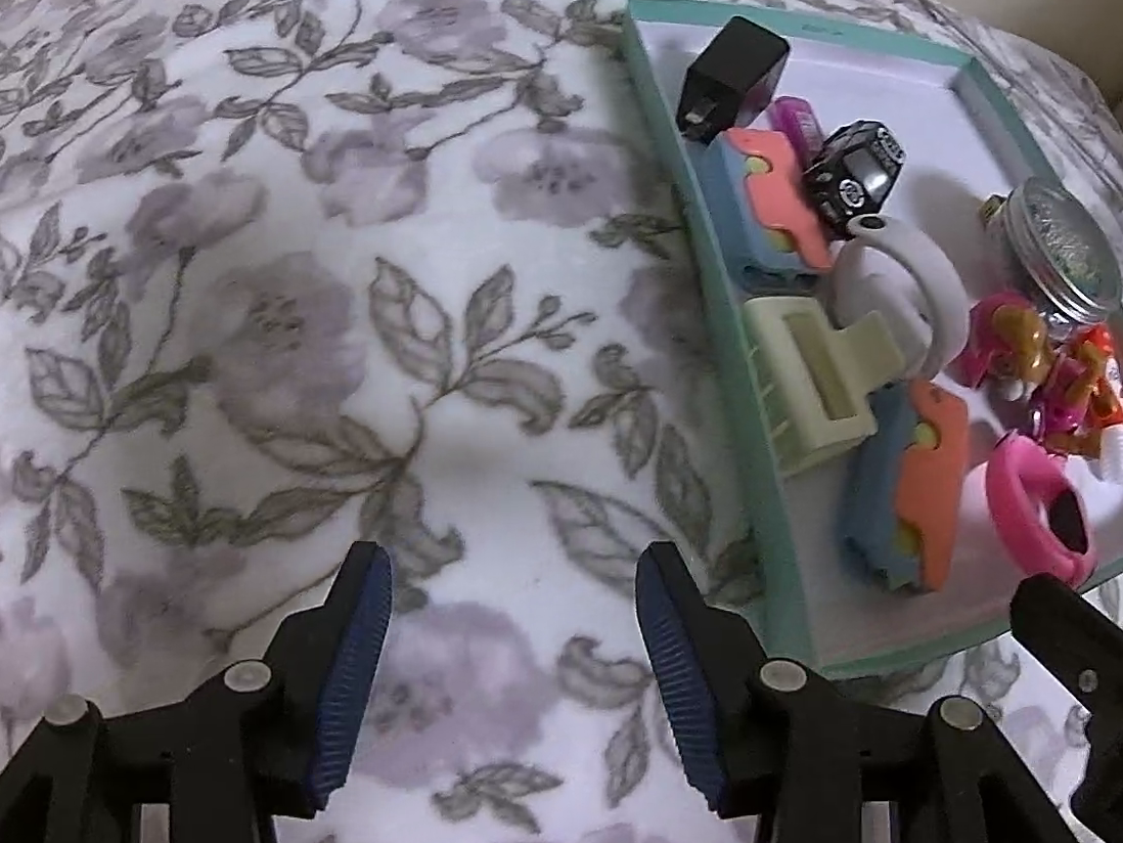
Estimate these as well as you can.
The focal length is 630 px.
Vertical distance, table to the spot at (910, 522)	22 millimeters.
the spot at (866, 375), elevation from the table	25 millimeters.
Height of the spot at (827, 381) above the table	27 millimeters.
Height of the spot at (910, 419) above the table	22 millimeters.
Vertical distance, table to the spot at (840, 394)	27 millimeters.
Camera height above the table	186 millimeters.
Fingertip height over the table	52 millimeters.
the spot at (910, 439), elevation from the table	22 millimeters.
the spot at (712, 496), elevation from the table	0 millimeters.
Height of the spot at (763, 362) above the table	29 millimeters.
